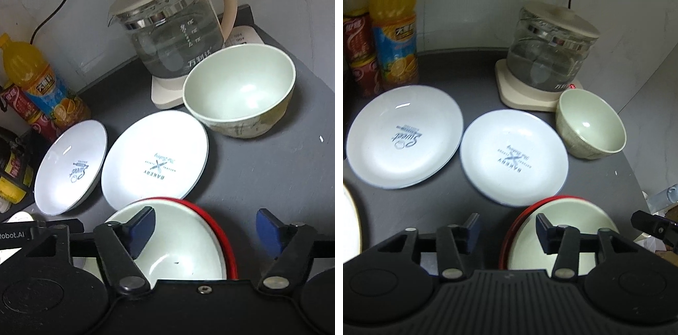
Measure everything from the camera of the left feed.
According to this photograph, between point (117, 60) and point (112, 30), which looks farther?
point (117, 60)

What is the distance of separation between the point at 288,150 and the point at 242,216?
10.0cm

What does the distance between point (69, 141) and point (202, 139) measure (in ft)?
1.02

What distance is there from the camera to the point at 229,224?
0.27 metres

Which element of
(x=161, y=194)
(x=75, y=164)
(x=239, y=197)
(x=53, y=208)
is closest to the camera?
(x=239, y=197)

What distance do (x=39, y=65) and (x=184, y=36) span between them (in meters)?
0.30

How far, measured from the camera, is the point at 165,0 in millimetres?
270

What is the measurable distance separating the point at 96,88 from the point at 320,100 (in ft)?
1.53

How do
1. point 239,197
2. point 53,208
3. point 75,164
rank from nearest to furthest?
point 239,197 → point 53,208 → point 75,164

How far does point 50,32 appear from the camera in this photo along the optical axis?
1.384ft

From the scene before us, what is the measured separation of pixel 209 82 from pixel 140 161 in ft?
0.52

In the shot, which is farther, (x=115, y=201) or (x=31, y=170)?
(x=31, y=170)

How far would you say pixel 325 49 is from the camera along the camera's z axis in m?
0.53

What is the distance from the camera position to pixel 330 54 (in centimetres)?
54.7

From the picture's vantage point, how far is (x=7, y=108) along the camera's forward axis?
48.0 cm

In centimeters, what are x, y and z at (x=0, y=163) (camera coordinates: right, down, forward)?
(-35.6, -0.2, 42.8)

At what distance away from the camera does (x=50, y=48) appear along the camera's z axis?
17.70 inches

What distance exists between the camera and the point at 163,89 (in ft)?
1.37

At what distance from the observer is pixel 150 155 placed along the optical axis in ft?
1.24

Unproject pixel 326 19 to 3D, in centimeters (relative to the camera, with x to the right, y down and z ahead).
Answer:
(41.1, -39.7, 45.8)

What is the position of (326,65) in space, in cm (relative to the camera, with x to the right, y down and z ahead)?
(47.6, -30.9, 57.9)

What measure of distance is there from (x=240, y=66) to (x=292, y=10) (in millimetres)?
319

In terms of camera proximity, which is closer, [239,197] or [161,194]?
[239,197]
